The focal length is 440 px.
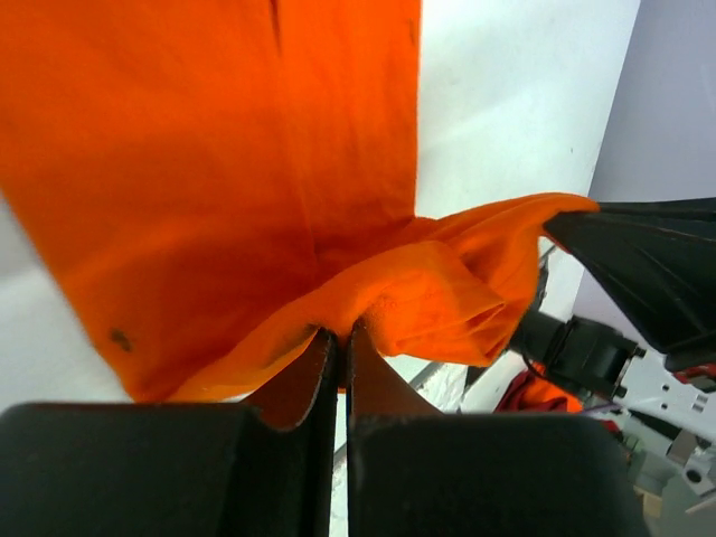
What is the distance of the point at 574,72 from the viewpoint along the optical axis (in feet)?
1.477

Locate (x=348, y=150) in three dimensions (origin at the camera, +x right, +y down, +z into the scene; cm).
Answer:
(-0.9, -6.6, 23.8)

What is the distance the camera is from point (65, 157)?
0.141m

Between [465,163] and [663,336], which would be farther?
[465,163]

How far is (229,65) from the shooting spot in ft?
0.557

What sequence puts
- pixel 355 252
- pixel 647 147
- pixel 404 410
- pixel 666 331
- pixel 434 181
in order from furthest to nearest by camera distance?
1. pixel 647 147
2. pixel 434 181
3. pixel 355 252
4. pixel 666 331
5. pixel 404 410

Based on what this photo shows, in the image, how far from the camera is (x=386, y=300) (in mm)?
150

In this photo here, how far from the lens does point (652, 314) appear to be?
20.2 cm

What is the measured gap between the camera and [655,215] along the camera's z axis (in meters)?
0.186

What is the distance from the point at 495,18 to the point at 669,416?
40.3cm

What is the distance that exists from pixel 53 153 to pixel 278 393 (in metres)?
0.117

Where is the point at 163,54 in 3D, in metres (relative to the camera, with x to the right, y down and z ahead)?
(-0.070, -0.076, 0.151)

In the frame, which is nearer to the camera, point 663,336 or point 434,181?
point 663,336

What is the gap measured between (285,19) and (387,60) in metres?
0.073

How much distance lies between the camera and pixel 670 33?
1.773ft

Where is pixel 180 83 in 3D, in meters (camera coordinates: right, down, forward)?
(-0.068, -0.069, 0.159)

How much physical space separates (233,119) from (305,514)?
15.8 cm

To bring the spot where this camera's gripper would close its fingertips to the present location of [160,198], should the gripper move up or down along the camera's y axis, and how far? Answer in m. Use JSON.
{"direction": "up", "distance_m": 0.053}

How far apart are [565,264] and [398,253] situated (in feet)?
1.988

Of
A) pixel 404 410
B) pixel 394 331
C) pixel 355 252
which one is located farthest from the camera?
pixel 355 252

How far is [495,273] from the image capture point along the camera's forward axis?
0.205m

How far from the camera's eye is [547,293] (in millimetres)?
665

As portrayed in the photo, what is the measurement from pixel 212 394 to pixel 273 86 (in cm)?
13.3

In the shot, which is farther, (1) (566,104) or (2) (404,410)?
(1) (566,104)

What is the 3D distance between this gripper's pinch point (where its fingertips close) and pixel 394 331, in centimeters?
2.1

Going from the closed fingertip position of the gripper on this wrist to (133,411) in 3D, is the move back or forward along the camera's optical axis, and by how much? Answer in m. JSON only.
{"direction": "back", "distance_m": 0.115}

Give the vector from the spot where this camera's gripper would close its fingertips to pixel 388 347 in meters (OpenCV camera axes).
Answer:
(0.016, 0.002, 0.007)
